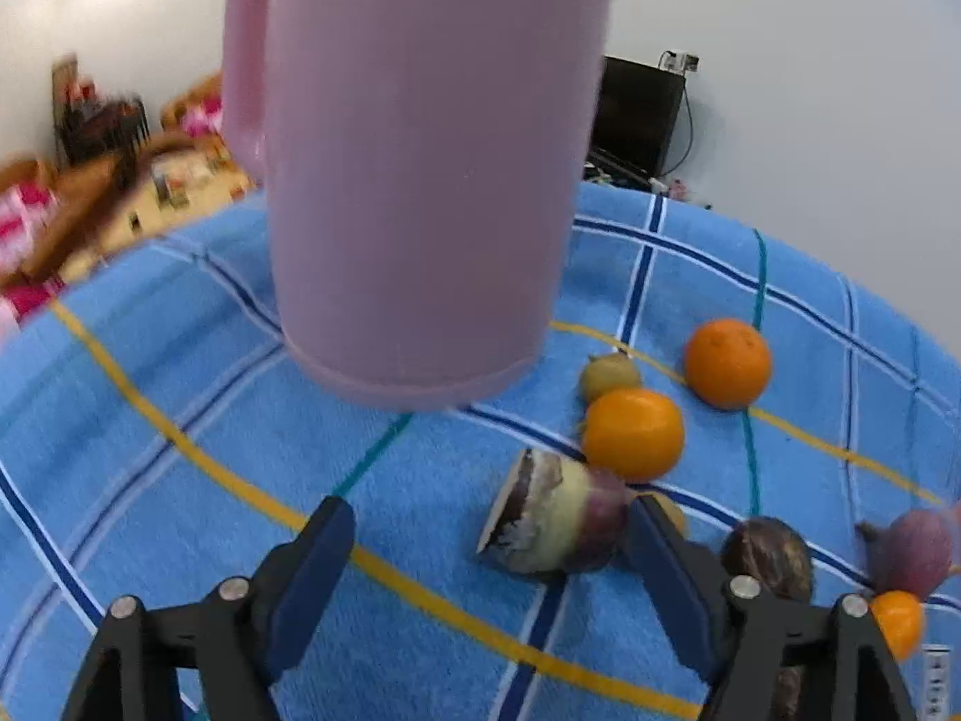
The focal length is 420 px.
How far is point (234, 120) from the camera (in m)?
0.151
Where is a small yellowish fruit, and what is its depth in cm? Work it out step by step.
Pixel: (610, 373)
Opposite edges: (578, 385), (636, 365)
Size in the image = √((636 − 578)² + (385 − 365)²) = 61 px
True size ≈ 2.6 cm
Depth = focal length × true size ÷ size in the image = 420 × 2.6 ÷ 61 = 17.9 cm
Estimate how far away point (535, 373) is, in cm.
19.8
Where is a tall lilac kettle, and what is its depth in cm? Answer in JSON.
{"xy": [415, 153], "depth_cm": 10.5}
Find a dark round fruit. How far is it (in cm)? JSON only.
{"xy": [769, 557], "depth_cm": 11.0}
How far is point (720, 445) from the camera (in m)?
0.176
